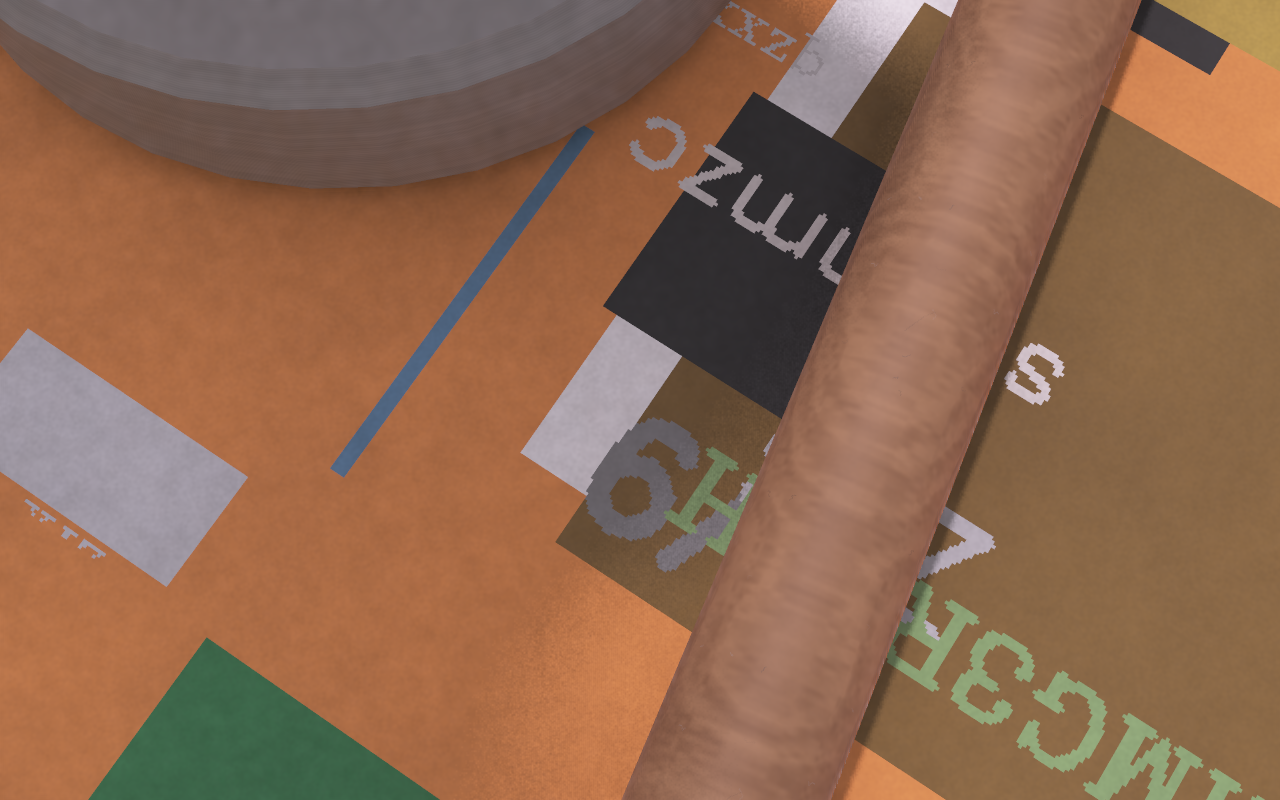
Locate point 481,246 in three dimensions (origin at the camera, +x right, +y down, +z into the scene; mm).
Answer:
(-24, -23, 247)

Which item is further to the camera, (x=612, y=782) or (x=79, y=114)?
(x=79, y=114)

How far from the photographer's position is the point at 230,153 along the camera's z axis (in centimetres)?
23.6

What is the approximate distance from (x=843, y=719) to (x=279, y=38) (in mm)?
115

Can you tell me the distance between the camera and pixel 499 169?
0.250 meters

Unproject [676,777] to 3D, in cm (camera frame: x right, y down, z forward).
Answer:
(0.5, 4.7, 20.3)

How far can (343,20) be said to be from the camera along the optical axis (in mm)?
218

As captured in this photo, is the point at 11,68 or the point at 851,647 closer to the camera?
the point at 851,647

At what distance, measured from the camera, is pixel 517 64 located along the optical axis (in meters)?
0.220

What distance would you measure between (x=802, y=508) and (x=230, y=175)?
3.95 inches

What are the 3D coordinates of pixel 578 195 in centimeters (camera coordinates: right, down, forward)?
(-0.9, -3.1, 24.9)

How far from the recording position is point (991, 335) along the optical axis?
0.221 metres

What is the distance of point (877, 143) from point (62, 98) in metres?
0.123

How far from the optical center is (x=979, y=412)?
0.224m

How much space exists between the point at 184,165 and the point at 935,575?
12.8 centimetres

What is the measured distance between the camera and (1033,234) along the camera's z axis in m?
0.225

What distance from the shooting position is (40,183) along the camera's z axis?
249 millimetres

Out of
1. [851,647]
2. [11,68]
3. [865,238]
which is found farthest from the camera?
[11,68]

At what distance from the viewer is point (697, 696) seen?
0.207 m

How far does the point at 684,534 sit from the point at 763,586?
2.8 cm

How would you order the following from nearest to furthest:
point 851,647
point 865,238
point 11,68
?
point 851,647 < point 865,238 < point 11,68

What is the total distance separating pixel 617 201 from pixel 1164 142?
0.277ft

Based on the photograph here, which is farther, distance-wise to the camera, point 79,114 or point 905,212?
point 79,114
